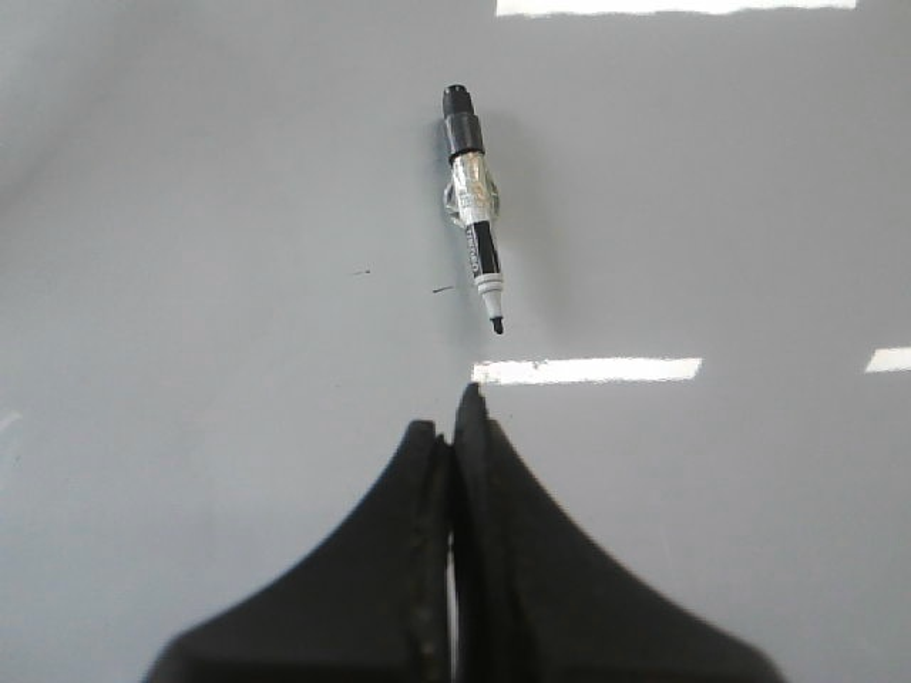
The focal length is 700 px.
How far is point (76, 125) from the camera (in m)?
0.387
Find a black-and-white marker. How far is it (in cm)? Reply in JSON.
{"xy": [477, 229], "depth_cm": 35.3}
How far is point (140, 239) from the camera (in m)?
0.376
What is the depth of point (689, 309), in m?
0.377
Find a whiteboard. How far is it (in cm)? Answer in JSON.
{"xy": [187, 214], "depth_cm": 37.9}
